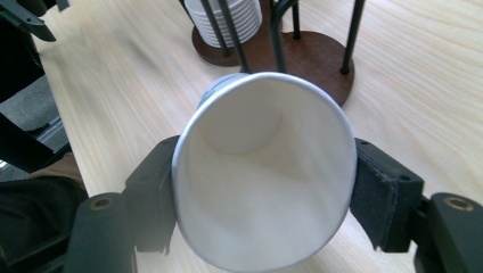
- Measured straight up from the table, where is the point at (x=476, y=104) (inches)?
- 0.0 inches.
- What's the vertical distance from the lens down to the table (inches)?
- 8.0 inches.
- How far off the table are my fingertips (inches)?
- 3.9 inches.
